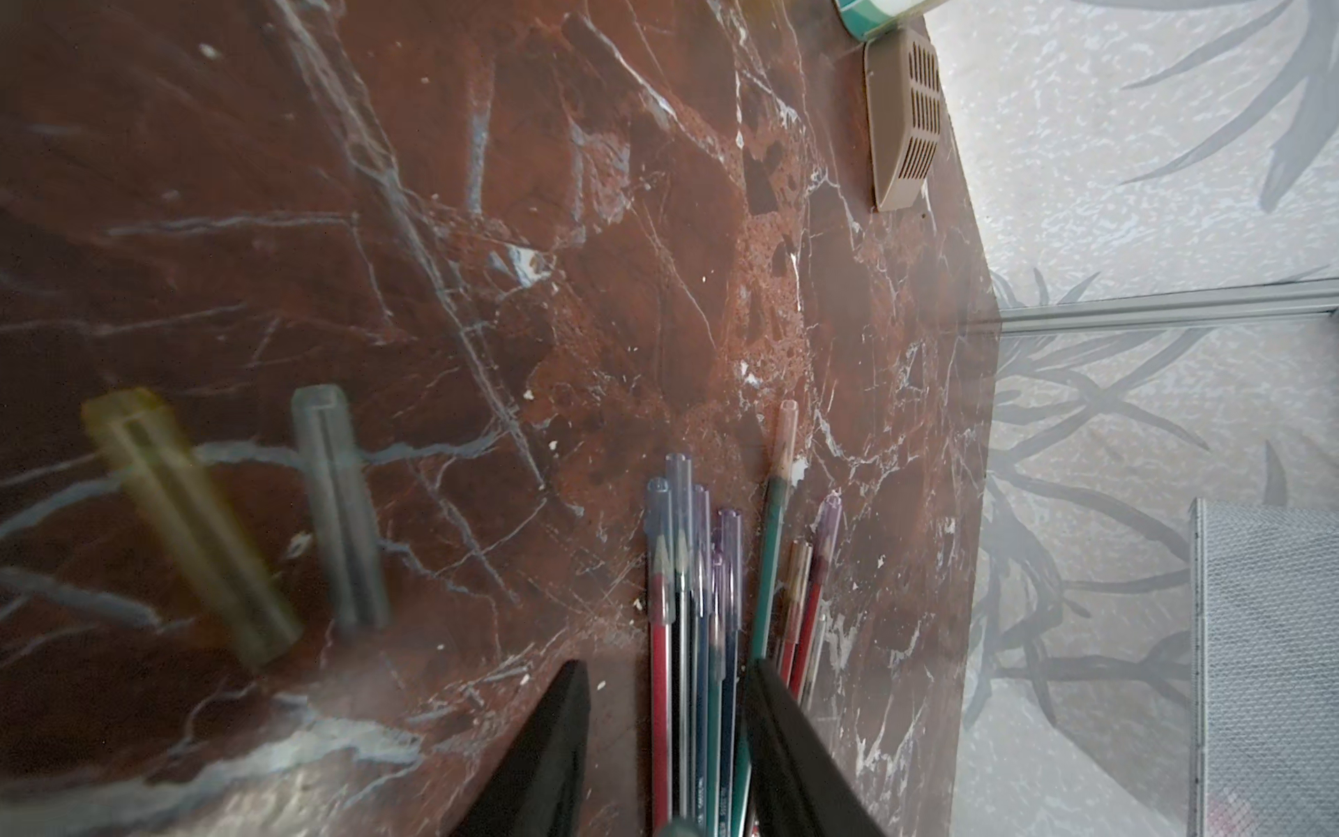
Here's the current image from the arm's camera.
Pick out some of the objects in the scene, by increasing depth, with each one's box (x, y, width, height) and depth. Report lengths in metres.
clear plastic cap: [291, 384, 100, 250]; 0.098 m
clear plastic cap: [644, 477, 32, 148]; 0.162 m
clear plastic cap: [667, 453, 28, 134]; 0.165 m
clear plastic cap: [692, 484, 20, 133]; 0.175 m
clear plastic cap: [709, 550, 21, 129]; 0.186 m
clear plastic cap: [718, 508, 25, 124]; 0.191 m
clear plastic cap: [771, 399, 27, 82]; 0.222 m
clear plastic cap: [785, 539, 27, 105]; 0.240 m
clear plastic cap: [815, 492, 27, 70]; 0.270 m
beige vented plastic box: [865, 29, 79, 182]; 0.282 m

